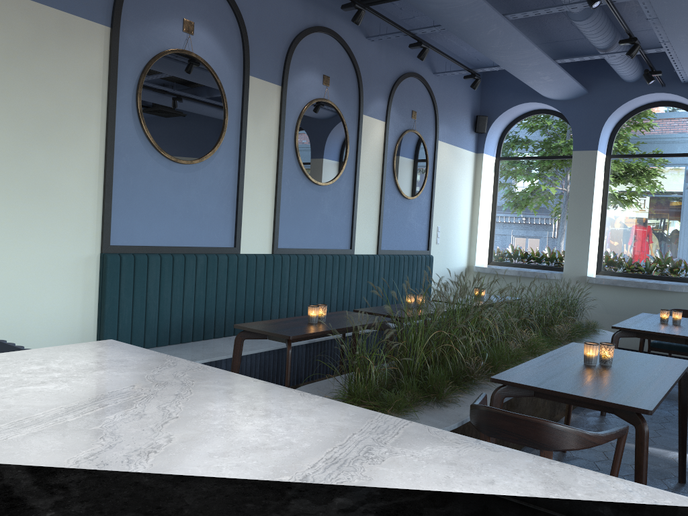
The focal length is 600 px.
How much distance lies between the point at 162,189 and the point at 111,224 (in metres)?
0.50

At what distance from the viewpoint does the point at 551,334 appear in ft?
17.9

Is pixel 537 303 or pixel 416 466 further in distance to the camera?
pixel 537 303

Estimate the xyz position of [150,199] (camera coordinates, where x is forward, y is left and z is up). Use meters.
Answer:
(4.39, 1.43, 0.43)

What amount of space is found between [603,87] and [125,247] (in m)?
6.58

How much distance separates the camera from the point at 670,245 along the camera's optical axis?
790cm

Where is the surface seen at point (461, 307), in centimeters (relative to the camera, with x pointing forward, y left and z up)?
(417, -82, -35)

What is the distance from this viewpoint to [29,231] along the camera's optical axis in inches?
146

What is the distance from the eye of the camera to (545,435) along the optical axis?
6.92ft

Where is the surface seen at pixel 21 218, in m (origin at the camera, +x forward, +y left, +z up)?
(3.65, 1.98, 0.24)

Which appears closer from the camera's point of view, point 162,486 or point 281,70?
point 162,486

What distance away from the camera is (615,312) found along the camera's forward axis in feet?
25.7

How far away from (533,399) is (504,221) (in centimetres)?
547

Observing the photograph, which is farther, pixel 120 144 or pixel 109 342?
pixel 120 144

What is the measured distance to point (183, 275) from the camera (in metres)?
4.60

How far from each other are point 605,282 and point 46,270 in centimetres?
649

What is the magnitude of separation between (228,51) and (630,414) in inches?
156

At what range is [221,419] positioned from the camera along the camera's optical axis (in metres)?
0.96

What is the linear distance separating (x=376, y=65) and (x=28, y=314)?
4484 mm

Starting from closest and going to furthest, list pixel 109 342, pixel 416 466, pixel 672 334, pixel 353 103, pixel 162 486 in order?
pixel 416 466, pixel 162 486, pixel 109 342, pixel 672 334, pixel 353 103

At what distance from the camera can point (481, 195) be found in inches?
353

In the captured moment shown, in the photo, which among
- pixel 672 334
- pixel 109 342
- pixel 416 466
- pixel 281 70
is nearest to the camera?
pixel 416 466

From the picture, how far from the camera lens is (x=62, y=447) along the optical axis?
31.7 inches
